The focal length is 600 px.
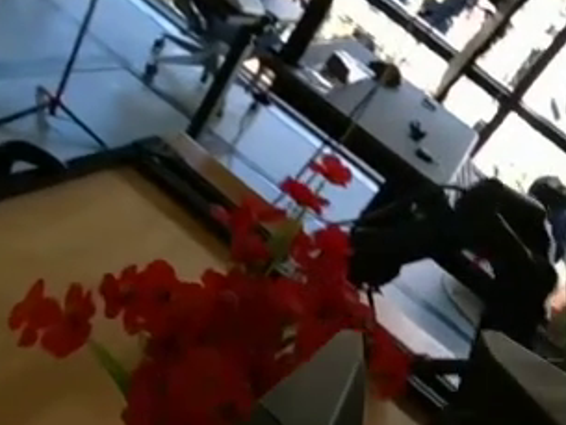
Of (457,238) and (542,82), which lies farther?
(542,82)

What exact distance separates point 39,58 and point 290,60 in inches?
79.86

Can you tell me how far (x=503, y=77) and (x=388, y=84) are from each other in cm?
201.5

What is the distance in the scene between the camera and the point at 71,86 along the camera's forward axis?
2873mm

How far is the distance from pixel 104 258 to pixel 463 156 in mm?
949

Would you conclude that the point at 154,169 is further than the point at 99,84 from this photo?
No

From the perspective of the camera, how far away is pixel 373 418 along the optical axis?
79.0cm

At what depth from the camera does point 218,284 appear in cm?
35.1

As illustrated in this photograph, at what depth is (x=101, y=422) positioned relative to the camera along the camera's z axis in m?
0.578

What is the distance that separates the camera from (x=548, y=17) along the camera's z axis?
10.120 ft

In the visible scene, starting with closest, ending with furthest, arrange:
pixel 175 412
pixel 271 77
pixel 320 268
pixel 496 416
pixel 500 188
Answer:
pixel 496 416 < pixel 175 412 < pixel 320 268 < pixel 500 188 < pixel 271 77

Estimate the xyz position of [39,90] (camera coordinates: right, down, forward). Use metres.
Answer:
(-1.018, -0.513, 2.700)

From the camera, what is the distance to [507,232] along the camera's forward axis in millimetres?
561

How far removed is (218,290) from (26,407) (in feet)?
1.027

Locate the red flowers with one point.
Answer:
(212, 334)

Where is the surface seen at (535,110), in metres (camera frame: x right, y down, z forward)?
(1.387, -0.561, 3.212)

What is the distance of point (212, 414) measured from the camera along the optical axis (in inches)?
11.01

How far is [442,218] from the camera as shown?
67.2cm
